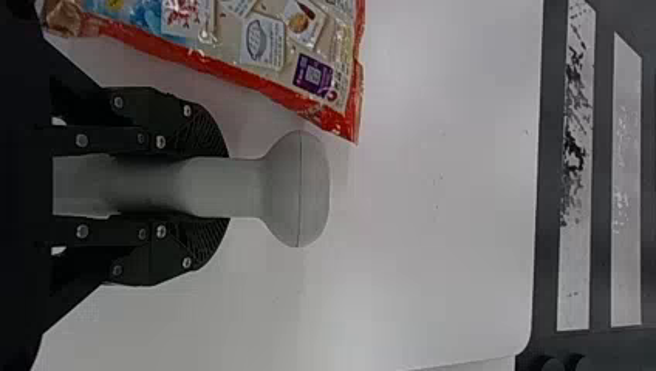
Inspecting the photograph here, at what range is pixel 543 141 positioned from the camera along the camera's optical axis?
6.497ft

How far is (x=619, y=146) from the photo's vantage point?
2559mm

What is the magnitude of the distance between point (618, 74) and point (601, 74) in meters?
0.31

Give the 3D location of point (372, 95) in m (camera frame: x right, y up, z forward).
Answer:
(0.041, 0.094, 0.355)

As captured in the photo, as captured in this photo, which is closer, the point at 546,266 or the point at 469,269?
the point at 469,269

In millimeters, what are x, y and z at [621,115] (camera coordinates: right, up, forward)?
(2260, 542, 2616)

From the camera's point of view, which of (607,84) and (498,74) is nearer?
(498,74)

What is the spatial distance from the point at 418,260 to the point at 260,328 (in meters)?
0.19

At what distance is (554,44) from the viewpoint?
83.14 inches

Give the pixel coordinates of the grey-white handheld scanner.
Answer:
(300, 190)

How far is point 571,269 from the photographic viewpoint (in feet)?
6.80

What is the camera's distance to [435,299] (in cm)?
38.7

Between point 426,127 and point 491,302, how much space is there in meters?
0.25

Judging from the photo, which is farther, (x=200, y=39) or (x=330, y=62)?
(x=330, y=62)

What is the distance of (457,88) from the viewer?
42.9cm

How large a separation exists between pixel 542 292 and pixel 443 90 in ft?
6.39

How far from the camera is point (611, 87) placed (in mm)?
2548

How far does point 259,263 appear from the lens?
28.3 centimetres
